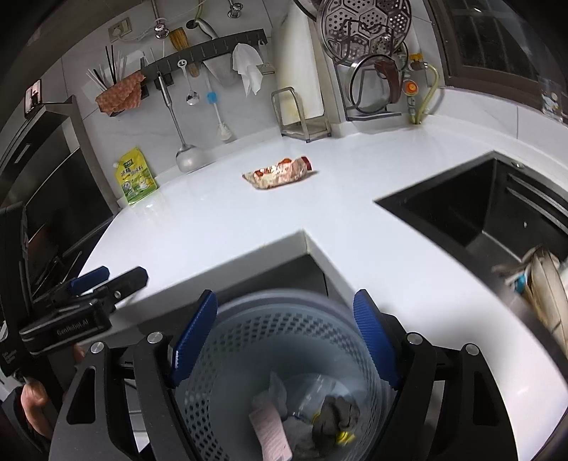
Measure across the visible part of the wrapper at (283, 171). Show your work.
Actual size ≈ 10.8 cm
Opposite edges: (250, 183), (310, 163)
Size in the image = √((310 − 250)² + (183 − 163)²) = 63 px
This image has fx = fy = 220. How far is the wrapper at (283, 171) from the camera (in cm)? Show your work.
Depth = focal length × actual size ÷ size in the image = 220 × 10.8 ÷ 63 = 37.7 cm
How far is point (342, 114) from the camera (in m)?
0.509
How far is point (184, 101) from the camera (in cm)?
55.6
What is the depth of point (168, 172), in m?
0.662
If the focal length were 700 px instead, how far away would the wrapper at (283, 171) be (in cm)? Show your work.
Depth = focal length × actual size ÷ size in the image = 700 × 10.8 ÷ 63 = 120.0 cm
